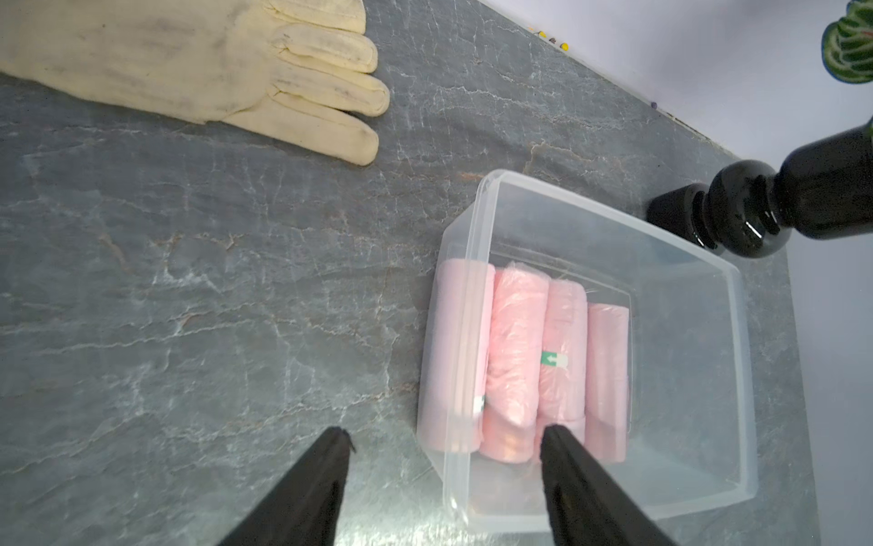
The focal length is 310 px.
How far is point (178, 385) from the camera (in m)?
0.18
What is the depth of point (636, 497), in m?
0.22
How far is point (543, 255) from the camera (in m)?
0.32
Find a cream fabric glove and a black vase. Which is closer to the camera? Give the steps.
Cream fabric glove: pixel (234, 61), depth ≈ 21.1 cm
Black vase: pixel (725, 214), depth ≈ 32.5 cm
Comparison: 21.1 < 32.5
Answer: cream fabric glove
